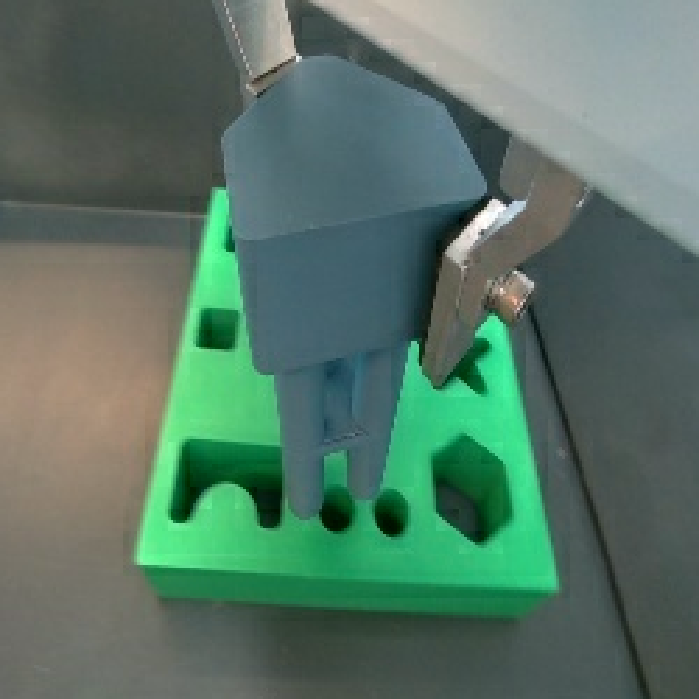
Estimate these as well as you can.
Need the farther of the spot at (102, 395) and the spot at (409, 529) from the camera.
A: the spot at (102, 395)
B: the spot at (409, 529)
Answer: A
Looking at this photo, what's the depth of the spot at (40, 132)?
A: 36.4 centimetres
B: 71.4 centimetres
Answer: A
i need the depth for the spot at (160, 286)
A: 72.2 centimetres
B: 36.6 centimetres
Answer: B
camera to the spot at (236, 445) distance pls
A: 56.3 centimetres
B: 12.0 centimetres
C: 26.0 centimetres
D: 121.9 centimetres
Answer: C
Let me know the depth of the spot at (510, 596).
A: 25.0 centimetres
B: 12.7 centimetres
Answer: A
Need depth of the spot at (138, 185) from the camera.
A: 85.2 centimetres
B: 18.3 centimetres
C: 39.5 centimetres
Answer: C
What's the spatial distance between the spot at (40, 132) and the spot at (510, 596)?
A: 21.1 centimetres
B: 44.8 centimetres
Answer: B
